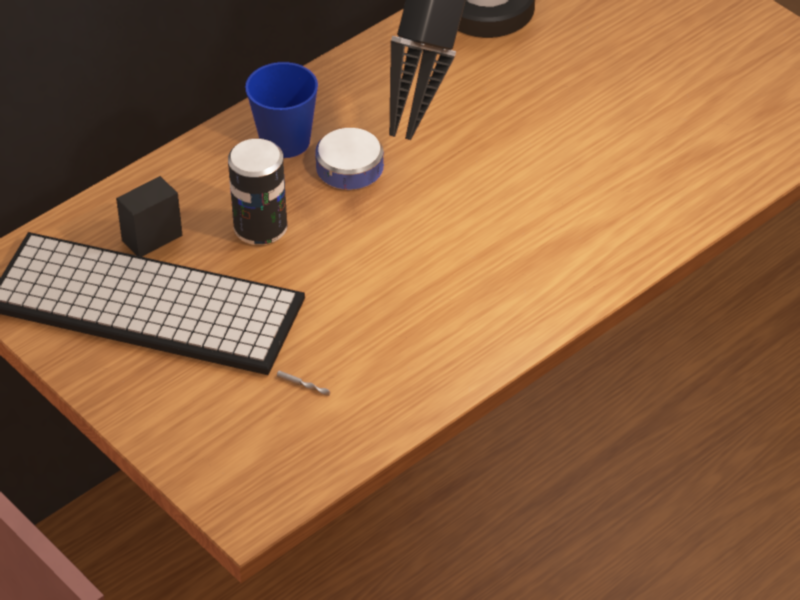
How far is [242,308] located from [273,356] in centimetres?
8.3

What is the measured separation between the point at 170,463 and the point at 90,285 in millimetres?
287

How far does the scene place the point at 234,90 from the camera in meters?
3.513

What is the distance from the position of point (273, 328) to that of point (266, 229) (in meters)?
0.154

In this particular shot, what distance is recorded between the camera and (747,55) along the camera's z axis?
3.122 metres

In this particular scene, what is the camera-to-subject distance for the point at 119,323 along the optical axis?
9.097ft

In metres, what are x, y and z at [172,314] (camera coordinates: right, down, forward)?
(-0.268, 0.017, 2.784)

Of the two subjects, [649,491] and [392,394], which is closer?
[392,394]

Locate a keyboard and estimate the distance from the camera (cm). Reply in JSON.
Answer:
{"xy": [148, 302], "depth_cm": 279.6}

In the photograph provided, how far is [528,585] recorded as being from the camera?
3.673 m

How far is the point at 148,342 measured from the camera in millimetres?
2758

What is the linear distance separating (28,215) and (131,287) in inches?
23.02

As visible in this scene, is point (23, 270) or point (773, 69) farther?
point (773, 69)

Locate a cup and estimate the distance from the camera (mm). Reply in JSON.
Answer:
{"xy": [283, 105], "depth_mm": 3015}

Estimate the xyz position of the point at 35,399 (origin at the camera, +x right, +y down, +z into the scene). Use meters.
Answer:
(-0.554, 0.151, 3.593)

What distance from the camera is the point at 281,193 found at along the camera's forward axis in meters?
2.842

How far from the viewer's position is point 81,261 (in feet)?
9.349

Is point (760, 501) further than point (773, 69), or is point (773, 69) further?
point (760, 501)

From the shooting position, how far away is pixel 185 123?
347.8 cm
